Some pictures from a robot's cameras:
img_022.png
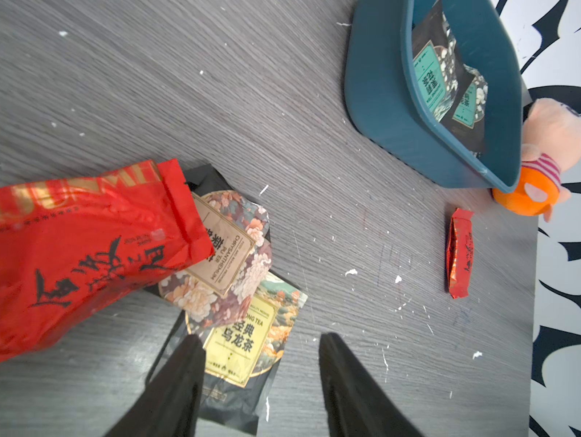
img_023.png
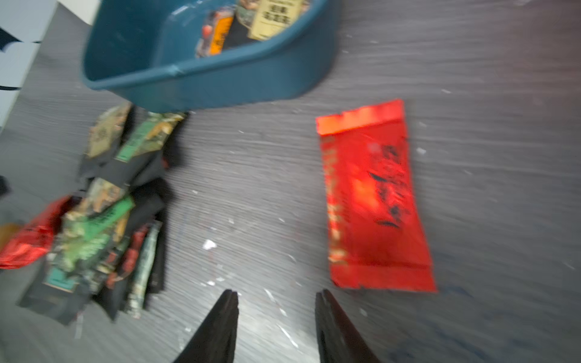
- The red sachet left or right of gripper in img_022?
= left
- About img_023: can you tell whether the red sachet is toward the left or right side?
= right
